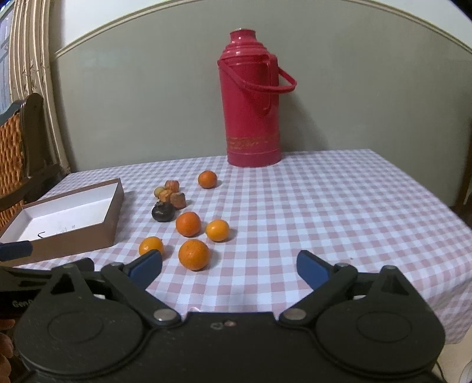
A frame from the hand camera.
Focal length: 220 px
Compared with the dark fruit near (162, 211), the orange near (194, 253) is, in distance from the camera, closer.
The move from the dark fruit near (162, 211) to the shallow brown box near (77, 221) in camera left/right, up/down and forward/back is 218 mm to the left, 27 mm down and 29 mm forward.
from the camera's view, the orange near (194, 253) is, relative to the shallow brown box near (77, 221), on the right.
